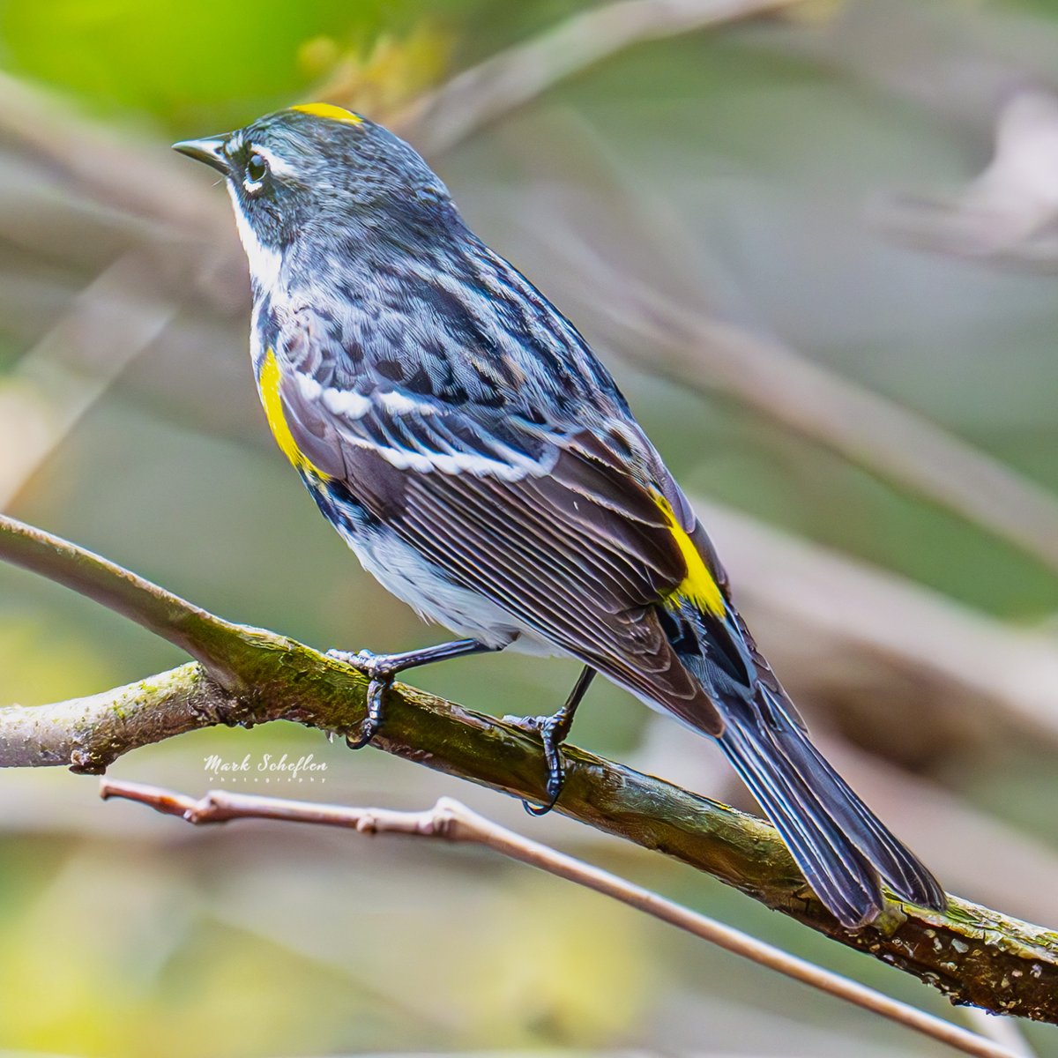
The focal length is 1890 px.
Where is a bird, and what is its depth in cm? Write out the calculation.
Pixel: (510, 477)
Edge pixels: (224, 134), (872, 915)
Size in the image = sqrt((872 - 224)^2 + (915 - 134)^2) = 1015 px
True size ≈ 12.3 cm
Distance = focal length * true size / size in the image = 1890 * 12.3 / 1015 = 22.9 cm
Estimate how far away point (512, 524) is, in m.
0.226
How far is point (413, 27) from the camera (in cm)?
31.6
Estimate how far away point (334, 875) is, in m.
0.309
